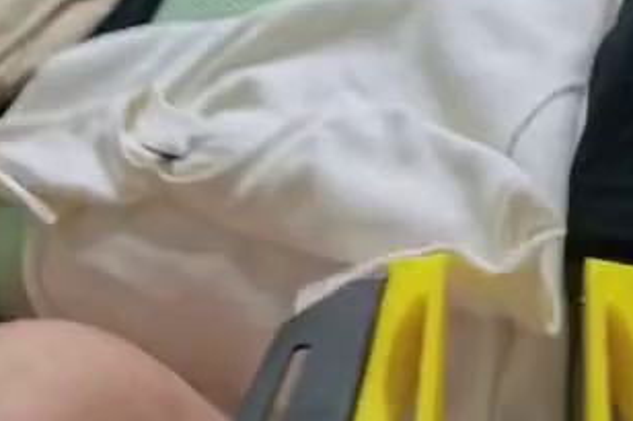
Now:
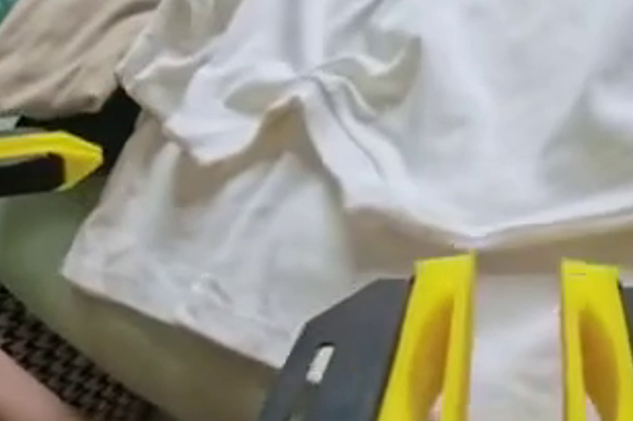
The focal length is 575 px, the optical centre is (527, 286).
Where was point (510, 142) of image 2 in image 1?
[424, 42]
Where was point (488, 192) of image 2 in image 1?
[408, 77]
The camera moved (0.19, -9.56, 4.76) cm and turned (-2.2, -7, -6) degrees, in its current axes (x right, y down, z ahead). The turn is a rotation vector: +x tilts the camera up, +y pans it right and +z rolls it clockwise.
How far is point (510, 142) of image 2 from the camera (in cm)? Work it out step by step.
Same point in image 1: (424, 42)
Lens distortion: too large to triangulate
Depth by eye: about 29.3 cm
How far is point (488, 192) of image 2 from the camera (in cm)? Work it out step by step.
Same point in image 1: (408, 77)
Lens distortion: too large to triangulate
Depth by eye: about 28.0 cm
